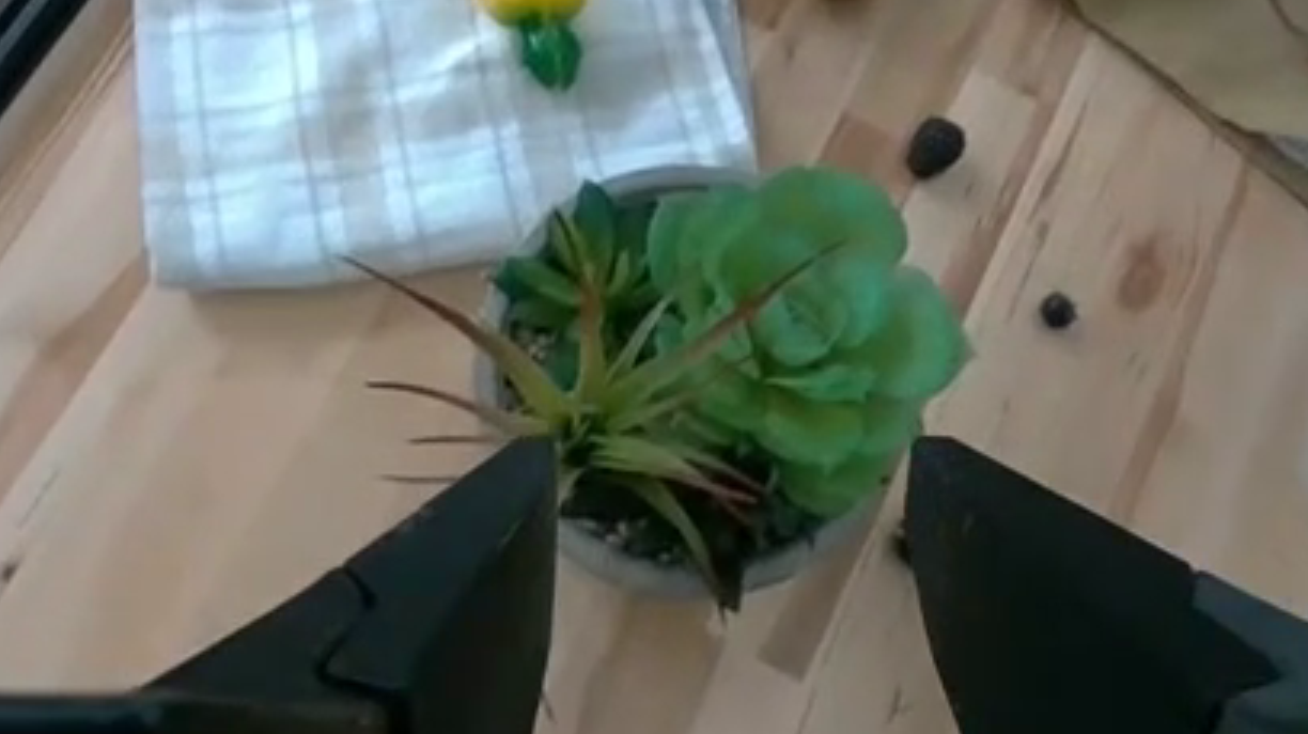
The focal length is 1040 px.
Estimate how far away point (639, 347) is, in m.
0.276
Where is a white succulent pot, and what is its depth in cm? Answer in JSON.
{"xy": [662, 578], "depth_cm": 29.9}
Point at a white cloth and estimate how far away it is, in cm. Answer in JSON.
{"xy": [354, 136], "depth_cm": 42.7}
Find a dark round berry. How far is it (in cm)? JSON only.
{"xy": [940, 136], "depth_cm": 45.0}
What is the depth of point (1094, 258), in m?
0.463
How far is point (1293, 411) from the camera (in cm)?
45.3
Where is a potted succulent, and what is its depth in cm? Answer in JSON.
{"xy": [710, 331], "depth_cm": 26.1}
